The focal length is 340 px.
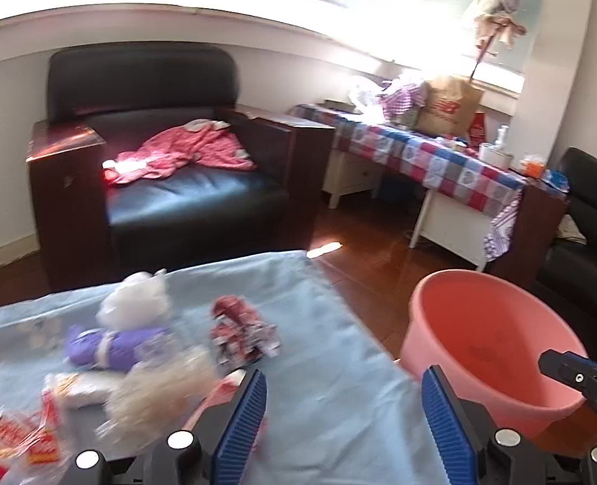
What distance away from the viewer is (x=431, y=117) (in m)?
1.620

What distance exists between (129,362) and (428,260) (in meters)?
1.471

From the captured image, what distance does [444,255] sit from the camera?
1.565 metres

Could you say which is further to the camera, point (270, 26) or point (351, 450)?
point (270, 26)

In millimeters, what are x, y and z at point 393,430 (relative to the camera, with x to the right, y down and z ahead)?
(67, 137, 213)

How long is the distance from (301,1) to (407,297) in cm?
152.4

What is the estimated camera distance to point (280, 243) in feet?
3.668

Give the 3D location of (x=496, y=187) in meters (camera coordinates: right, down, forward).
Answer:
(0.778, -0.244, 1.183)

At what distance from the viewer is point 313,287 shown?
347mm

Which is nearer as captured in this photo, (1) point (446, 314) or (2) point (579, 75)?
(1) point (446, 314)

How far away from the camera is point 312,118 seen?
176.5cm

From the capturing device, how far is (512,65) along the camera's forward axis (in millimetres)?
1472

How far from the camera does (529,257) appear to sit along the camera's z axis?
1087 millimetres

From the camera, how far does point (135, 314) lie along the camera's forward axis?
0.243m

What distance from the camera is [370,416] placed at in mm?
229

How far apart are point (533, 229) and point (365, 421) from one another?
1200 mm

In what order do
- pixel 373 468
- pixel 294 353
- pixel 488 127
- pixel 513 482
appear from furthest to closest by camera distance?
pixel 488 127, pixel 294 353, pixel 373 468, pixel 513 482

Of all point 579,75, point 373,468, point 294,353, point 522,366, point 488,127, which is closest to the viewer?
point 373,468

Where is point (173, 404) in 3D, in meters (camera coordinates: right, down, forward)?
(-0.081, 0.096, 0.183)

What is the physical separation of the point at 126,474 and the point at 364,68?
2291 mm

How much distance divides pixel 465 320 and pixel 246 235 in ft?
2.309

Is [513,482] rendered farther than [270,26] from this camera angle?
No

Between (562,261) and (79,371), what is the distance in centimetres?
139.4
